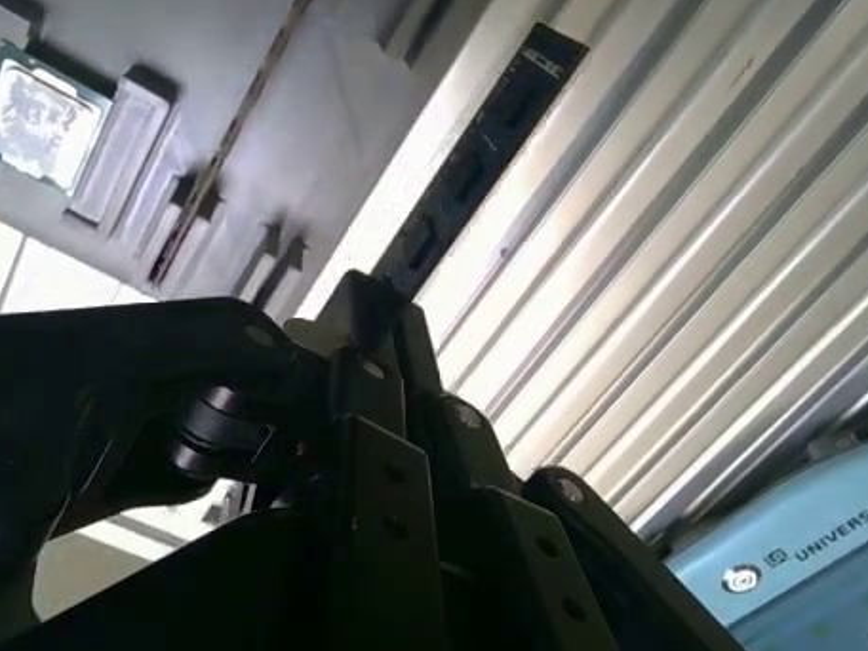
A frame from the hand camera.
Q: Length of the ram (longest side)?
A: Around 5.5 centimetres, longest side.
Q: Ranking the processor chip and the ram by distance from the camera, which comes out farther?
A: The processor chip is farther.
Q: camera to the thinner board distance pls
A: The depth is 25.1 centimetres.
